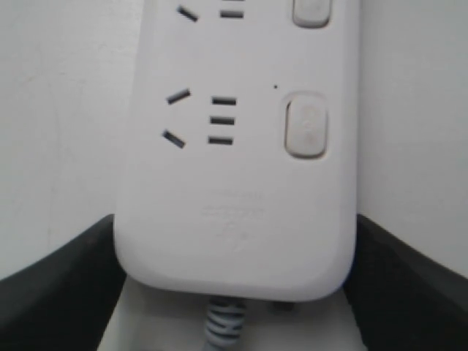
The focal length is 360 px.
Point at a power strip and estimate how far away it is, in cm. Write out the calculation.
Position in the image: (234, 220)
Edges: (133, 147), (356, 151)
Size in pixels = √((356 − 133)² + (151 − 147)²) = 223 px
True size ≈ 6.6 cm
Depth = focal length × true size ÷ size in pixels = 360 × 6.6 ÷ 223 = 10.7 cm
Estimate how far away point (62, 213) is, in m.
0.138
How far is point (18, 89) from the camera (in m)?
0.149
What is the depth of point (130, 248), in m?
0.101
